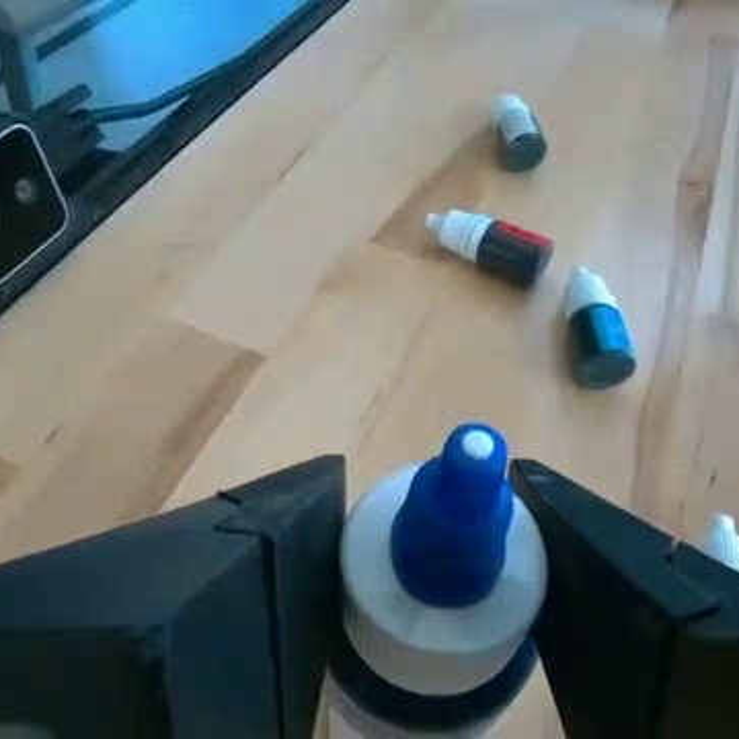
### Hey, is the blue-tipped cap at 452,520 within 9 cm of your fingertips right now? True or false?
true

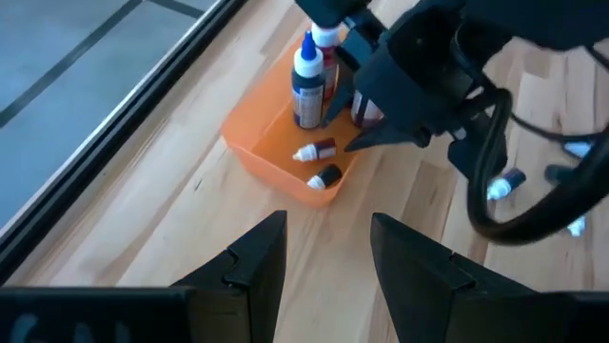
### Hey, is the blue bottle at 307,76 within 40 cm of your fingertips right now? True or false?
true

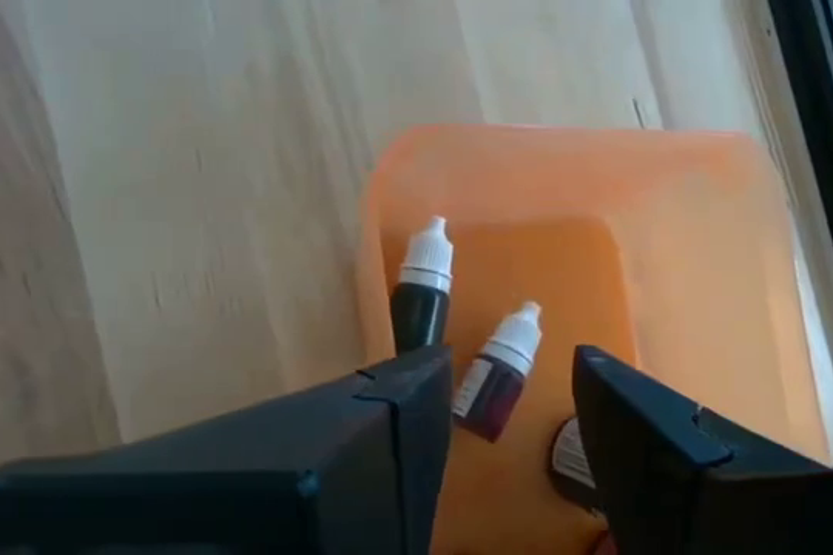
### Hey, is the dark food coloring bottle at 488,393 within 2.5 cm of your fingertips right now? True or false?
false

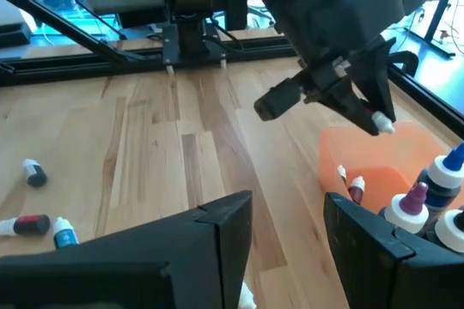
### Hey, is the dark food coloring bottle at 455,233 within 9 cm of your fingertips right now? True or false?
false

